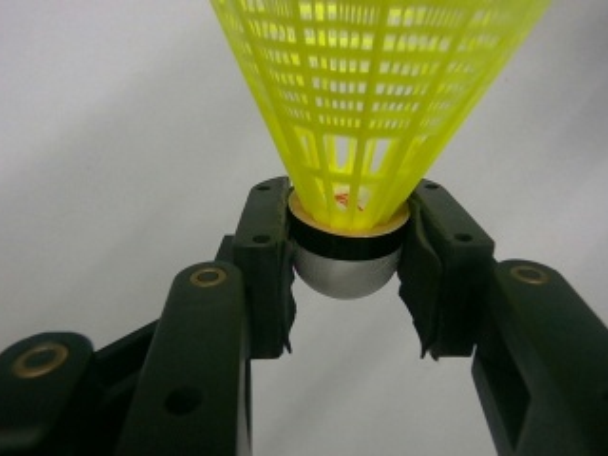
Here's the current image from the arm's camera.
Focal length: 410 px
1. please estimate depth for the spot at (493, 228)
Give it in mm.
Around 198 millimeters.
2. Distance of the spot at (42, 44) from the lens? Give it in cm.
18.5 centimeters from the camera.
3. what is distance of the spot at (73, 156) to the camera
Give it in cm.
Looks like 18.1 centimeters.
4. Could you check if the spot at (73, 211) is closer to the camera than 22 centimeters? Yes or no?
Yes
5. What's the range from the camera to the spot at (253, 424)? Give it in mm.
I'd say 175 millimeters.
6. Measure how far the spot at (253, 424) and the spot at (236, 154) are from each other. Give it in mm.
About 118 millimeters.
